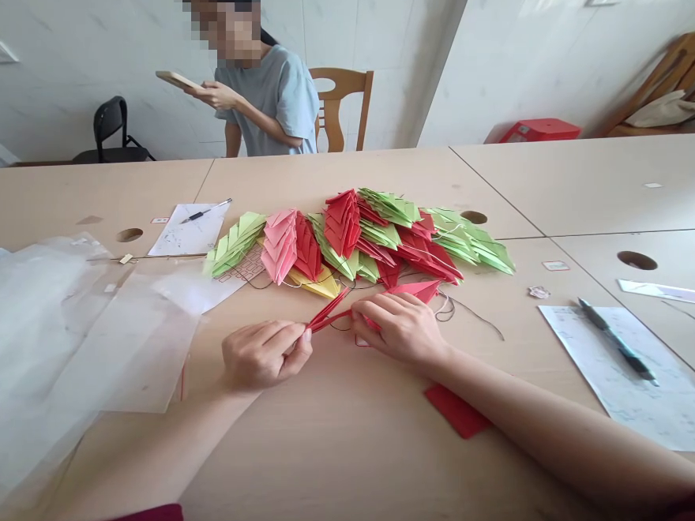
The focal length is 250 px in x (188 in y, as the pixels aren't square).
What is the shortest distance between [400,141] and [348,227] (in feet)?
5.53

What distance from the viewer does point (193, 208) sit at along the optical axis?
533 millimetres

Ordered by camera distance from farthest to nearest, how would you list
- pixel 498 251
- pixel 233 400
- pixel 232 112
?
pixel 232 112 > pixel 498 251 > pixel 233 400

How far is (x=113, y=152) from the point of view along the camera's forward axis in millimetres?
1419

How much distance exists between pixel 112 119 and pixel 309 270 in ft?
5.67

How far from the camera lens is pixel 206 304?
0.35 metres

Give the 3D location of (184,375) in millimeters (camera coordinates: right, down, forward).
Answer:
(-205, 192, 283)

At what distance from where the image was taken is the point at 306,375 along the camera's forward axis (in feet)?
0.97

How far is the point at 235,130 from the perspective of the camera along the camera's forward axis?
3.312 feet

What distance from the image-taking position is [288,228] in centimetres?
42.8

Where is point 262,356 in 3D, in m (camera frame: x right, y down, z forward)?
(-0.080, 0.118, 0.221)

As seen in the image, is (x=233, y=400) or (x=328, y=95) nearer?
(x=233, y=400)

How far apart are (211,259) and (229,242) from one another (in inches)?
2.30

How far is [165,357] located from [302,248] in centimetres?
27.9

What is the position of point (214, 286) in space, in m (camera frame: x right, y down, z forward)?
(-0.214, 0.055, 0.375)

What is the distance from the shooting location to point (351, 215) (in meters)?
0.41

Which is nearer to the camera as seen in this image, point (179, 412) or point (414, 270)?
point (179, 412)

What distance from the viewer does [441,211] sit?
1.776 ft

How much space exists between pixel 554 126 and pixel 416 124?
0.79 metres

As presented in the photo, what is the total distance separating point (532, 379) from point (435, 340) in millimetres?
154

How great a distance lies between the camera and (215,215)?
1.699 feet

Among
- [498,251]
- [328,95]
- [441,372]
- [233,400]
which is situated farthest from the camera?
[328,95]

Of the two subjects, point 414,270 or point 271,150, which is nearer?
point 414,270
